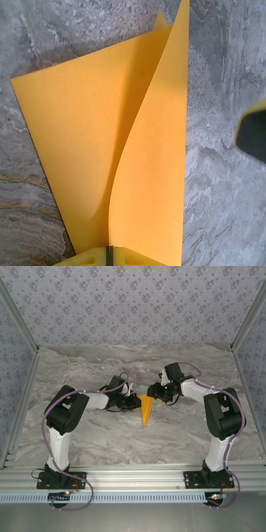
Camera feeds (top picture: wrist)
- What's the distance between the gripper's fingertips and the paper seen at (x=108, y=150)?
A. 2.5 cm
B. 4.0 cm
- B. 4.0 cm
